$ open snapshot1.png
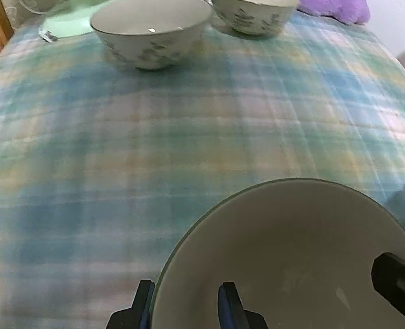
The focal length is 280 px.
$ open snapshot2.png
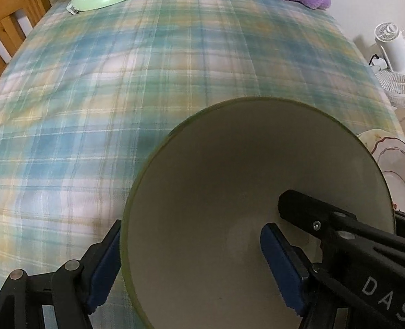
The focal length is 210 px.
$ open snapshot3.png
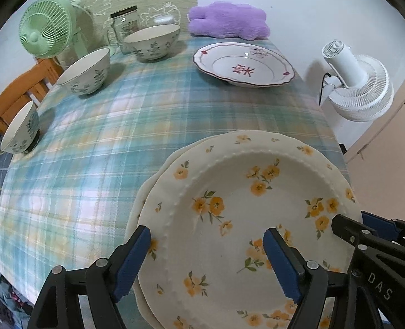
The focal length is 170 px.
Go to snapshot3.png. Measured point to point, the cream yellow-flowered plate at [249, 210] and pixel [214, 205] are 3.1 cm apart.
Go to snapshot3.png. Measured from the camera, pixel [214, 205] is 13.7 cm away.
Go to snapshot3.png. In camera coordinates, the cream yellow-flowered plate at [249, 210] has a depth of 14.1 cm.
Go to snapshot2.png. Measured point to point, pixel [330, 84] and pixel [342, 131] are 21.6 cm apart.
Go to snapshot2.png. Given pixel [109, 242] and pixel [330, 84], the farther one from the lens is pixel [330, 84].
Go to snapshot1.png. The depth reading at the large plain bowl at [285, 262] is 11.9 cm.
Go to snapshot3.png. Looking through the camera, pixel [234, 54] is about 29.1 cm away.
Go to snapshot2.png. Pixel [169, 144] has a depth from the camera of 8.4 cm.
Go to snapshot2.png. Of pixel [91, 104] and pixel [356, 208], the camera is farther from pixel [91, 104].
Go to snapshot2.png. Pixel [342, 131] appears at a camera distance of 8.6 cm.
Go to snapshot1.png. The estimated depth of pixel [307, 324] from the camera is 11.3 cm.
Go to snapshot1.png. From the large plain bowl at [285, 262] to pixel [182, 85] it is 20.9 cm.
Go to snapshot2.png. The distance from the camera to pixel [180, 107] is 20.0 cm.
